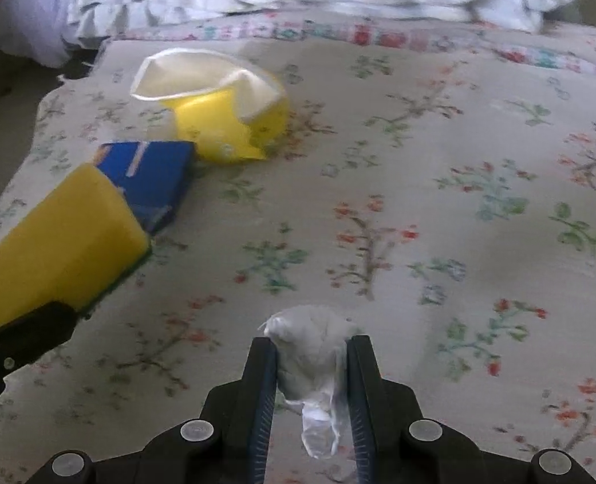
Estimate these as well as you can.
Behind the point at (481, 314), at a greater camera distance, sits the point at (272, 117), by 0.052m.
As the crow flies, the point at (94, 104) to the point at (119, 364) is 0.285m.
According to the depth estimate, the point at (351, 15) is 0.312m from the camera.
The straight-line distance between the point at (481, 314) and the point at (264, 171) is 0.156m.
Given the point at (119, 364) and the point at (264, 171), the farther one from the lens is the point at (264, 171).
